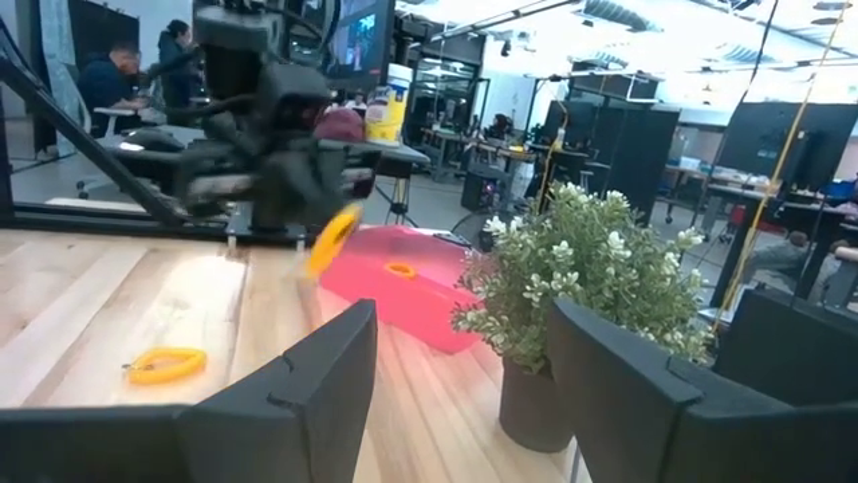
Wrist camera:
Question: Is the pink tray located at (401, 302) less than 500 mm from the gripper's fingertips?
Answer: Yes.

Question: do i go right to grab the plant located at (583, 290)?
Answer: Yes.

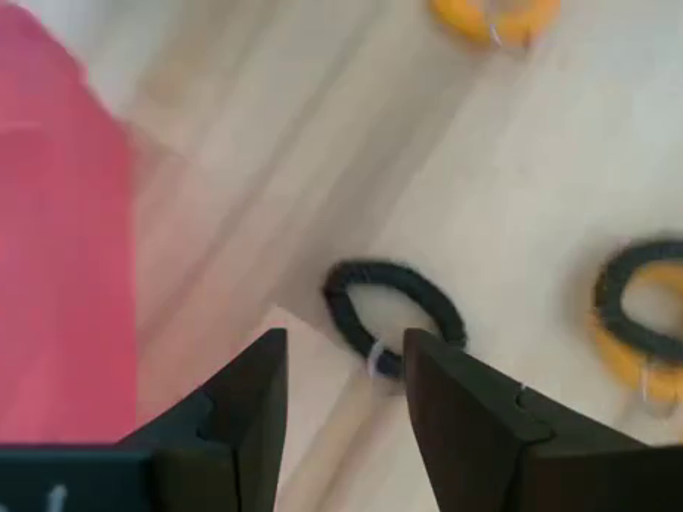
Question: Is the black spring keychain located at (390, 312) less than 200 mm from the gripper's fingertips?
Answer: Yes.

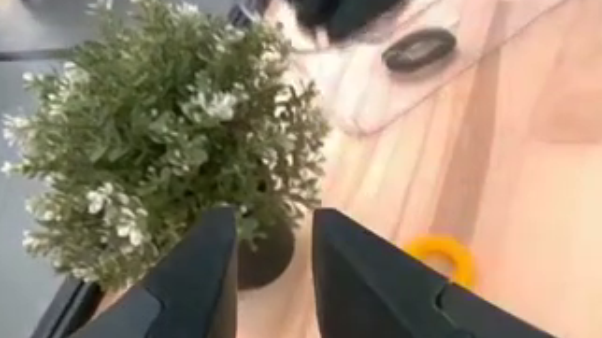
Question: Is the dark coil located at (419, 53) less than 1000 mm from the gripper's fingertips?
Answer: Yes.

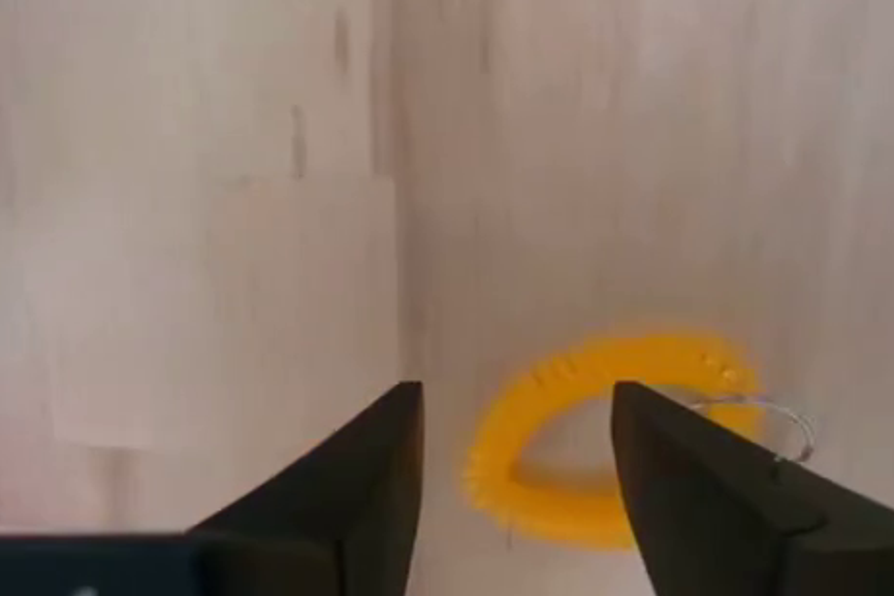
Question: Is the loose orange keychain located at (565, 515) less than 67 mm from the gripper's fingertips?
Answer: Yes.

